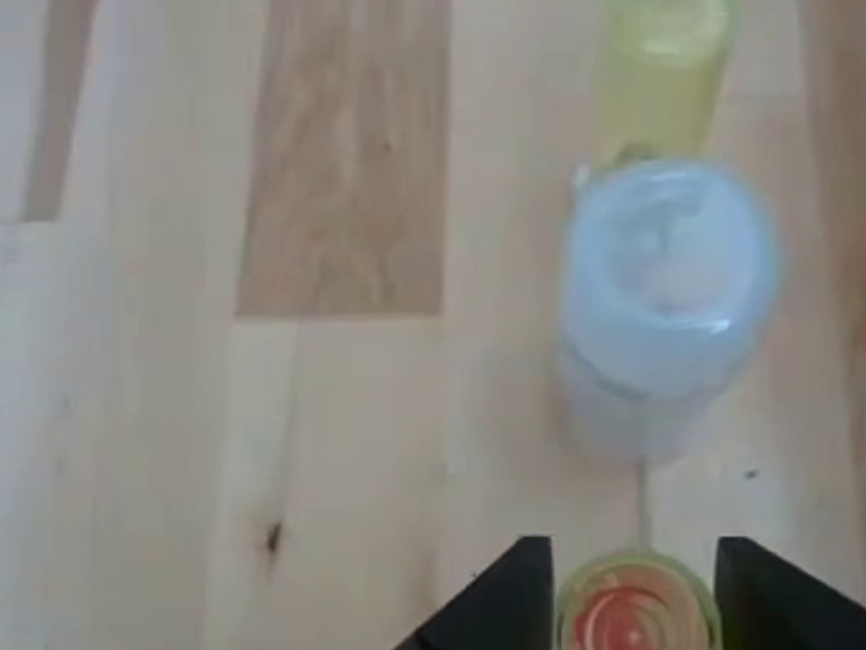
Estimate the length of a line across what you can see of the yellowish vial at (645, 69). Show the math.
Real size ≈ 2.1 cm
Edge pixels: (603, 66), (721, 77)
Size in the image = √((721 - 603)² + (77 - 66)²) = 119 px
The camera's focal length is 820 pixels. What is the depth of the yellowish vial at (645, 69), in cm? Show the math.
Distance = focal length · real size / size in the image = 820 · 2.1 / 119 = 14.5 cm
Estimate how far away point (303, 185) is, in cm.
19.2
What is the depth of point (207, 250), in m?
0.187
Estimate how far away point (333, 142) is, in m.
0.196
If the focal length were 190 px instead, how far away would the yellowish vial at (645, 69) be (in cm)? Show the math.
Distance = focal length · real size / size in the image = 190 · 2.1 / 119 = 3.4 cm
